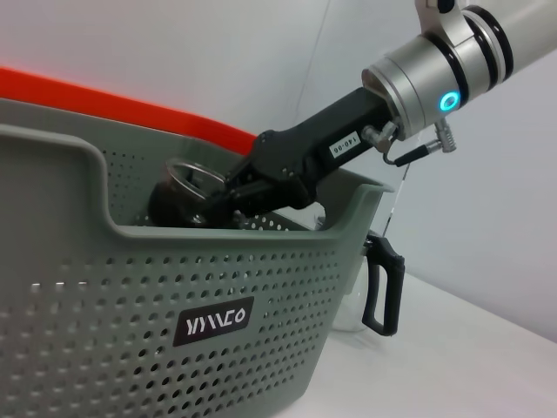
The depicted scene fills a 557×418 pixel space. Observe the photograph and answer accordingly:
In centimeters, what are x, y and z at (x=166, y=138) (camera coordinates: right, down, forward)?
(-10.8, -7.6, 54.1)

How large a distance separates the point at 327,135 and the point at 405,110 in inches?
2.33

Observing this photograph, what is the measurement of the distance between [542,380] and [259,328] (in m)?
0.50

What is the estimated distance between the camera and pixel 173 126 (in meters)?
0.54

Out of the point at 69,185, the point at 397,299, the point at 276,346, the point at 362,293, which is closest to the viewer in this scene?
the point at 69,185

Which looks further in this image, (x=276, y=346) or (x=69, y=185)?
(x=276, y=346)

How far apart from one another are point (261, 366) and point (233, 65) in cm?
35.8

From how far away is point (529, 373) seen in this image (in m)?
0.69

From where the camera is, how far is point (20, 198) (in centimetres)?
19.8

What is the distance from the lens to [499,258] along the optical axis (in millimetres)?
927

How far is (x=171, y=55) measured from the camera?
1.734ft

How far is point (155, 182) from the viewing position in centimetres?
54.7

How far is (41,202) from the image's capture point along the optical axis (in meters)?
0.20

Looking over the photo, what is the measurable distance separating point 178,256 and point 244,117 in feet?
1.30

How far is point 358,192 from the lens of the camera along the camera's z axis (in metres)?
0.37

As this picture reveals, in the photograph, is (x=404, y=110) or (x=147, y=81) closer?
(x=404, y=110)

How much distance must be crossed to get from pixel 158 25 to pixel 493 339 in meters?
0.62

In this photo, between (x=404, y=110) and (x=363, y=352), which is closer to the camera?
(x=404, y=110)

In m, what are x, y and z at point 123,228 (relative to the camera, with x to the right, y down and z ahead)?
(-0.065, 0.007, 0.232)

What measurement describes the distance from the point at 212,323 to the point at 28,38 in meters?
0.28

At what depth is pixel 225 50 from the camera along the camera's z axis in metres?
0.58

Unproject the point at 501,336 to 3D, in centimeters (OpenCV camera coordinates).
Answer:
(34.1, 18.5, 79.9)

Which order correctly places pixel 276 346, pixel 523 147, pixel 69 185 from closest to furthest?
pixel 69 185 < pixel 276 346 < pixel 523 147
